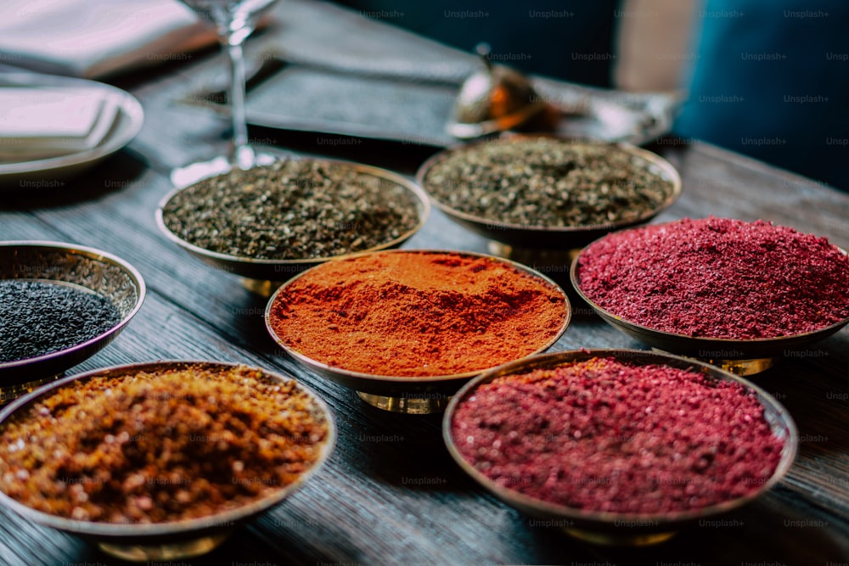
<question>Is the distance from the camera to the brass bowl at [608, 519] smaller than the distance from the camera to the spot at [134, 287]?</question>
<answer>Yes</answer>
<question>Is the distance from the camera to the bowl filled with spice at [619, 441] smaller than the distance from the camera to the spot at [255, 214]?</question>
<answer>Yes</answer>
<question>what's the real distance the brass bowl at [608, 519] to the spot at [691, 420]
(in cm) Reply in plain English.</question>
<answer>From the brass bowl at [608, 519] to the spot at [691, 420] it is 5.7 centimetres.</answer>
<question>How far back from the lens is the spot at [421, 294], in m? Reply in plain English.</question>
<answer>Seen from the camera, the spot at [421, 294] lies at a depth of 0.477 metres.</answer>
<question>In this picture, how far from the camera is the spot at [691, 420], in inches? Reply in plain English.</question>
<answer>The spot at [691, 420] appears at a camera distance of 15.9 inches.</answer>
